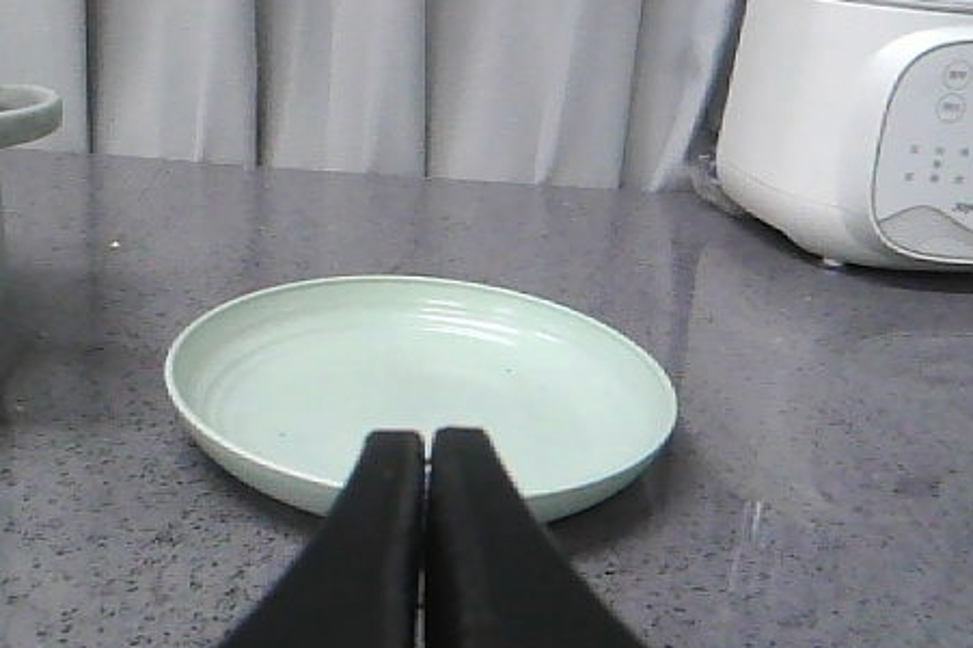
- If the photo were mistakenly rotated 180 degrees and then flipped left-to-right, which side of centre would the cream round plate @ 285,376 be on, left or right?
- Left
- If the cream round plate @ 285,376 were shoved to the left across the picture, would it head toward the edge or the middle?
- The edge
